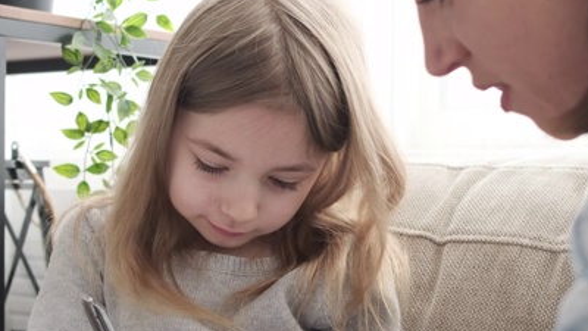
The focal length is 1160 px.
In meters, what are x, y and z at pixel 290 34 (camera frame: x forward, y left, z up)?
(1.23, 0.00, 0.14)

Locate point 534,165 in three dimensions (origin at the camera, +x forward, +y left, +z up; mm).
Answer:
(1265, -263, 0)

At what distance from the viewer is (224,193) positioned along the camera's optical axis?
3.86 feet

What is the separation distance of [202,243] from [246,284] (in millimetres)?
85

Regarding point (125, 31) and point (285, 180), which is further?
point (125, 31)

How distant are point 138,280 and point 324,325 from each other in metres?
0.20

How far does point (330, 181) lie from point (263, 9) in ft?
0.68

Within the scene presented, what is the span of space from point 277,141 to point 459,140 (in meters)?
0.70

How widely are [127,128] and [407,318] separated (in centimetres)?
69

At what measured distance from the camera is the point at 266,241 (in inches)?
52.3

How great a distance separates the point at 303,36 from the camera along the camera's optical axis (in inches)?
48.6

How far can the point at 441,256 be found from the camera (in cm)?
123

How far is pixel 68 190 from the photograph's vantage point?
241cm

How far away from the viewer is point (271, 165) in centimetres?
118

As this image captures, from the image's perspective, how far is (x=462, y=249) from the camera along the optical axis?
121 centimetres

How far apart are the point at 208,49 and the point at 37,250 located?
1333 millimetres

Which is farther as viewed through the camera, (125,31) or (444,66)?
(125,31)

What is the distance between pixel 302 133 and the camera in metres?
1.18

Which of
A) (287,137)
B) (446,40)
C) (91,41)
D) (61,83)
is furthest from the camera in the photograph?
(61,83)

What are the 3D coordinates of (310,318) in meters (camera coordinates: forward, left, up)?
(1.25, -0.02, -0.16)

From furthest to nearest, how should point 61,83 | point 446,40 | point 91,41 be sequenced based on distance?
1. point 61,83
2. point 91,41
3. point 446,40

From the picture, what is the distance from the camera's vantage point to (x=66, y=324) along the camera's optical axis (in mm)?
1235

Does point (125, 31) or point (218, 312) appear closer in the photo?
point (218, 312)
